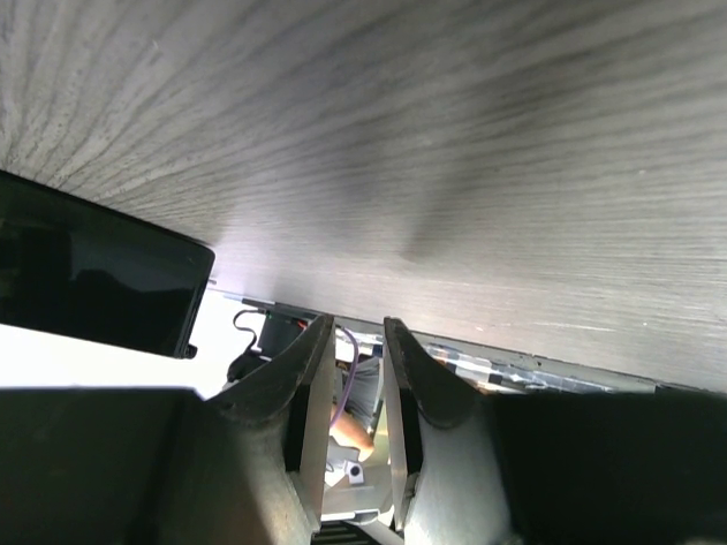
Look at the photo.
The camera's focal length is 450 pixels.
Q: What distance is the surface at (301, 453) from the camera at? (in centimetres) Tell me briefly.
A: Somewhere near 7.8 centimeters.
Q: How far is the surface at (368, 307) to the surface at (613, 349)? (in centimetres) Tell me briefly.
A: About 14.7 centimeters, straight-line.
Q: Compute the depth of the surface at (645, 275) in camera coordinates. (in centimetres) Tell me briefly.
A: That's 8.5 centimeters.
Q: The surface at (148, 179) is how far from the surface at (301, 453)? (in centimetres) Tell me briefly.
A: Just about 7.9 centimeters.
Q: I wonder if the surface at (195, 377) is further away from the camera than the surface at (613, 349). Return a boolean.
A: True
Q: From the camera, how far is the surface at (154, 304)? (in centimetres) Tell me briefly.
A: About 18.4 centimeters.
